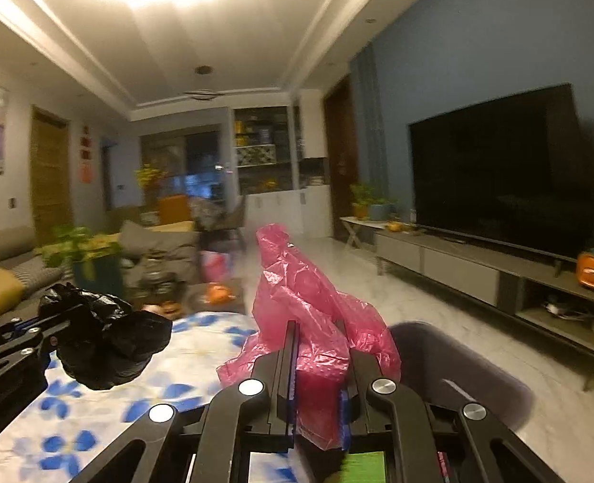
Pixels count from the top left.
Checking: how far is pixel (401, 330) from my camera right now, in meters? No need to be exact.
0.37
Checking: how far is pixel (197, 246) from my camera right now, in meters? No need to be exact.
2.26
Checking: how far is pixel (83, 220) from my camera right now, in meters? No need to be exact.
3.27
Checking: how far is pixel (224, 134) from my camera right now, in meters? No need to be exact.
4.92
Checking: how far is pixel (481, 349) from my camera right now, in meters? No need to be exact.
1.15
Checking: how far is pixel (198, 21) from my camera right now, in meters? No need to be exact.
2.28
